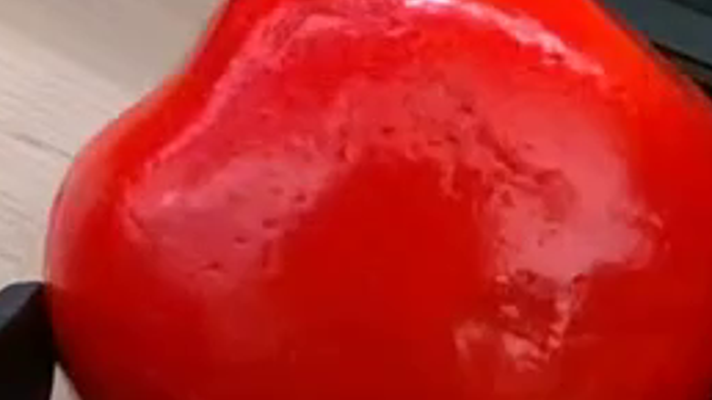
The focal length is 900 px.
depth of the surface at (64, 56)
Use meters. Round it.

0.15 m.

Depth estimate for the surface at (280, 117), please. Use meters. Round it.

0.09 m.

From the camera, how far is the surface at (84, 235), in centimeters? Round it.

9 cm.

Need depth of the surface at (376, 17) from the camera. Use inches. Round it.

3 in.

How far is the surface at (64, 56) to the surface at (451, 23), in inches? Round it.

3 in.

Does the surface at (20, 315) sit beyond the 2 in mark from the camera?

Yes.

